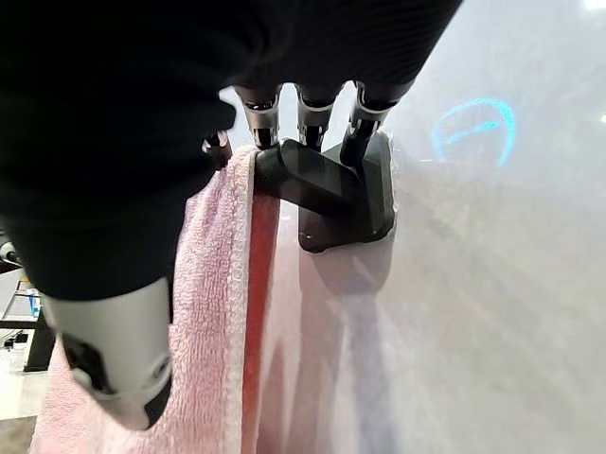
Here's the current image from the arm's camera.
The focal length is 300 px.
Q1. How far into the scene is the spot at column 464, row 283, counting from the camera (mm)? Roughly is fine.
A1. 124 mm.

Q2. Is the spot at column 270, row 123 nearer to the point the photo was taken from than the spot at column 561, row 159? Yes or no?
A2. No.

Q3. Report the depth value at the spot at column 83, row 307. In mm, please. Roughly is fine.
A3. 55 mm.

Q4. Tell me the distance between the camera and the spot at column 134, row 419. In mm, please. Roughly is fine.
A4. 76 mm.

